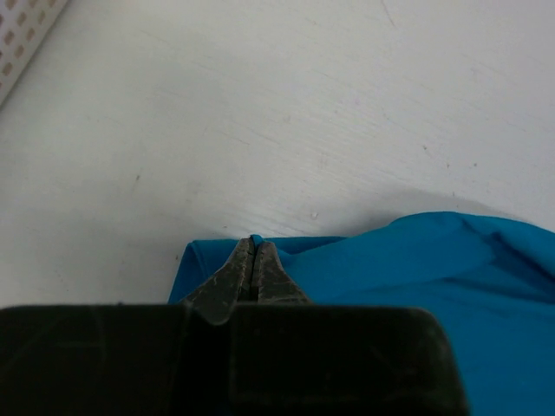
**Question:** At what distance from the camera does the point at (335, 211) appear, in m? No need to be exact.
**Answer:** 0.20 meters

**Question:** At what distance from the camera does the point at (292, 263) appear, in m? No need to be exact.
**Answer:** 0.18 meters

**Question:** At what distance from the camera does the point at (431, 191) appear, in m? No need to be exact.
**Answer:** 0.22 meters

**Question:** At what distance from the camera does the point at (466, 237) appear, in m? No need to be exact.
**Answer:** 0.20 meters

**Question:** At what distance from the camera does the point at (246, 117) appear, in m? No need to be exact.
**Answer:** 0.20 meters

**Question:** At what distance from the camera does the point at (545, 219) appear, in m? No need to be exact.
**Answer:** 0.23 meters

